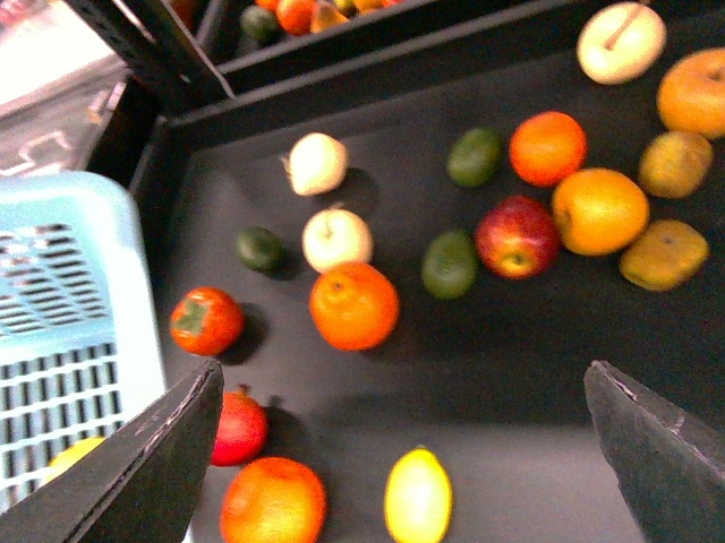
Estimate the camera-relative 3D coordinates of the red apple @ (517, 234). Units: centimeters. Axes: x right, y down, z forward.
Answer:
(15.1, -4.1, 44.0)
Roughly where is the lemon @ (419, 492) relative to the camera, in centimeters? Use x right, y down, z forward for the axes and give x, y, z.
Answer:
(4.8, 18.3, 38.0)
